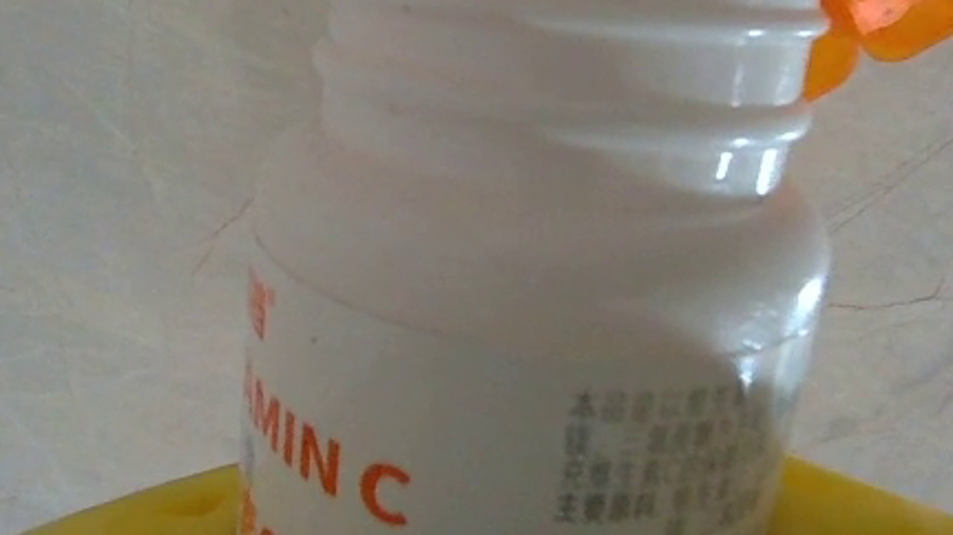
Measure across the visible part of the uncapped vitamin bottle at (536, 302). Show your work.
Actual size ≈ 4.4 cm
Opposite edges: (251, 286), (816, 319)
Size in pixels = √((816 − 251)² + (319 − 286)²) = 566 px
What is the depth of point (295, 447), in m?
0.066
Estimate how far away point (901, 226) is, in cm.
12.7
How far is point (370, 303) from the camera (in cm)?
6.0
